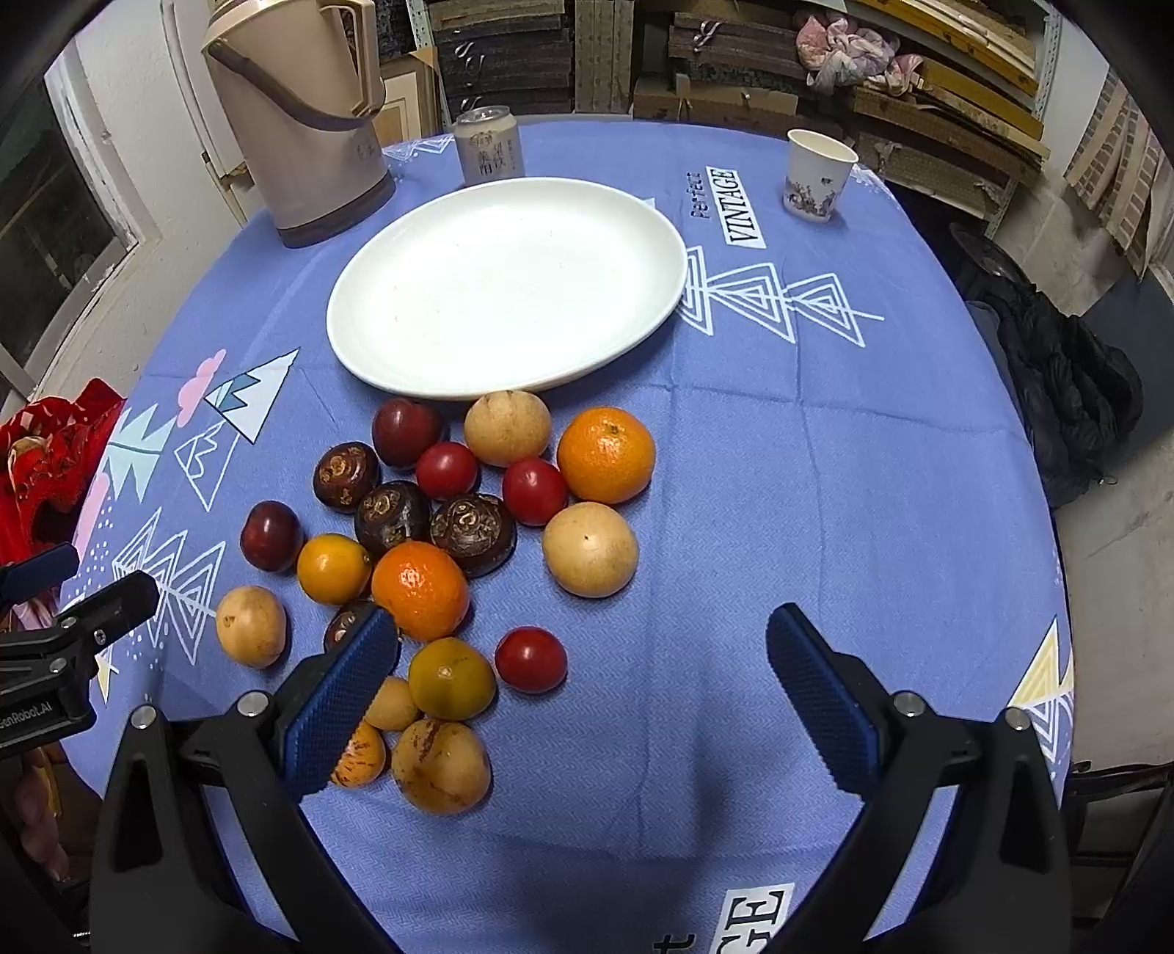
Which direction, right or left, should a viewer glance to move from the orange at <605, 448> over to the paper cup in this picture?
Options: left | right
=> right
If the picture were reflected across its vertical centre line, is the orange at <605, 448> then to the left or right of the paper cup?
Options: left | right
=> right
If you ran np.flipud on the photo, which side would the blue patterned cloth at <845, 465> appear on, right or left?
Options: left | right
=> right
